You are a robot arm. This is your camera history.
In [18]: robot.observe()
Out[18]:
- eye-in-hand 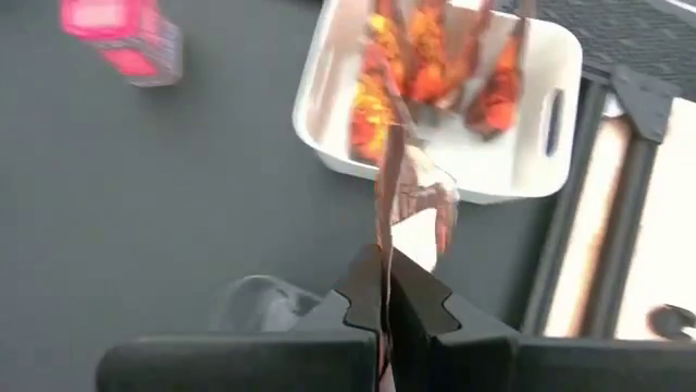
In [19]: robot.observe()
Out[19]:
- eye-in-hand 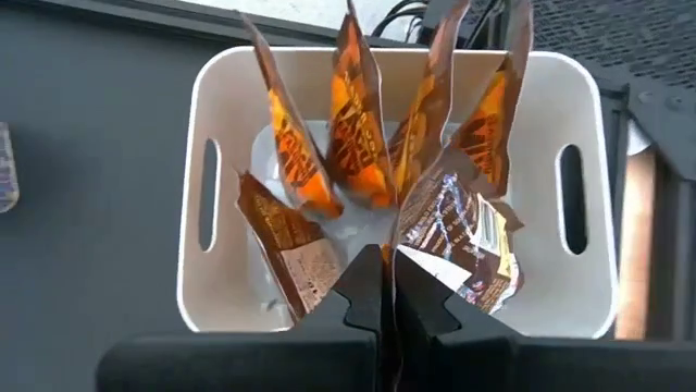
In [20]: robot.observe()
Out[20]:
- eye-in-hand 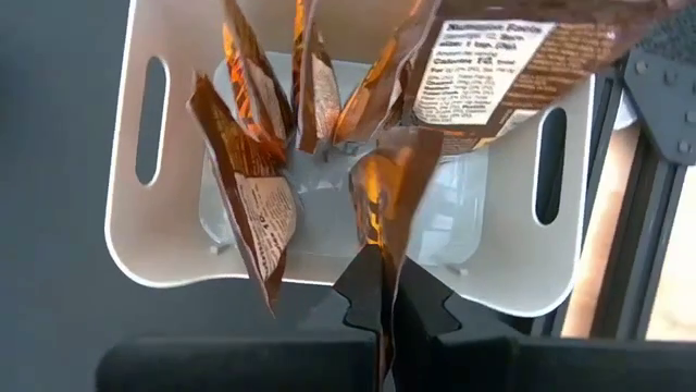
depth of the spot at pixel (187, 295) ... 218mm
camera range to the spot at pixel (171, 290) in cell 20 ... 217mm
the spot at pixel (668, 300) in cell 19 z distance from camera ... 224mm
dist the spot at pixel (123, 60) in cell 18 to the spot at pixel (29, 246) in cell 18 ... 193mm
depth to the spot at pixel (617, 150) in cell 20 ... 236mm
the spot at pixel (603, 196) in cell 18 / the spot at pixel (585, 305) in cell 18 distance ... 101mm
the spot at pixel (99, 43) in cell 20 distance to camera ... 217mm
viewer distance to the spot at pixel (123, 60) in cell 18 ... 301mm
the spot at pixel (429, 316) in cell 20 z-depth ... 63mm
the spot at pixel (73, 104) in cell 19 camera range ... 251mm
